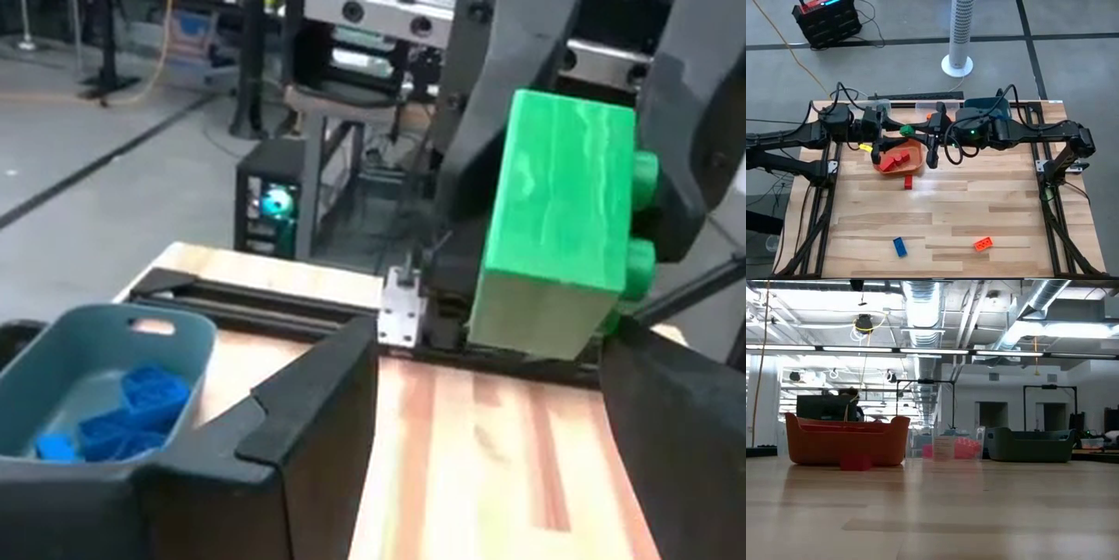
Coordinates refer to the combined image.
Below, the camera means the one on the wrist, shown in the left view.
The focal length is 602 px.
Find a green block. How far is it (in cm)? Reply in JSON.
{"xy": [556, 220], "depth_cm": 8.6}
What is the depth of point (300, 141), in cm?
269.3
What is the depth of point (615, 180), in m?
0.089
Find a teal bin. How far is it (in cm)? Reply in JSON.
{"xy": [93, 386], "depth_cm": 59.3}
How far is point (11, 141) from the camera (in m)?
3.384
